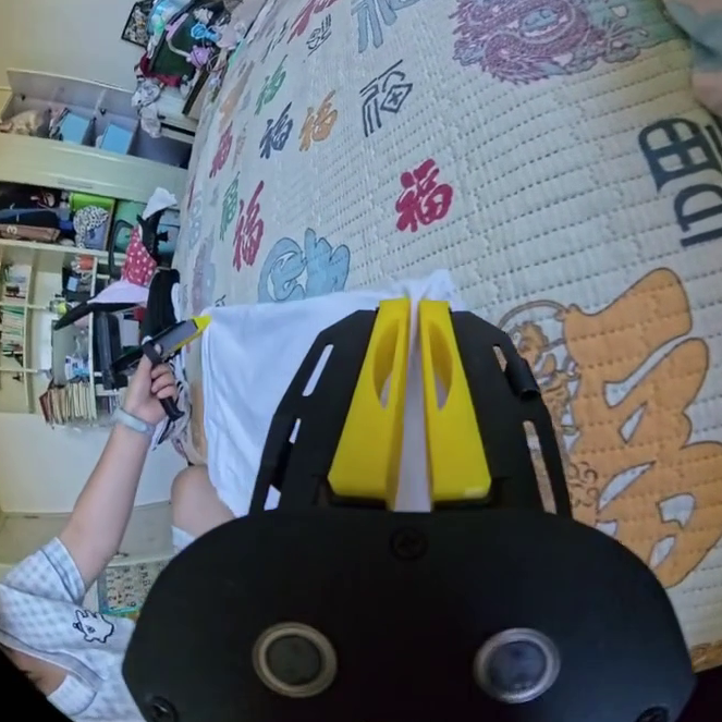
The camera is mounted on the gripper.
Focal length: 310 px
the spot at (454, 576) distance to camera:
4.4 cm
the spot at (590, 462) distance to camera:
10.6 cm
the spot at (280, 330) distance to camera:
27.4 cm
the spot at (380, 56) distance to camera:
17.2 cm
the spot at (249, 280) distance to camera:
33.6 cm
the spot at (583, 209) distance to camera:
9.7 cm
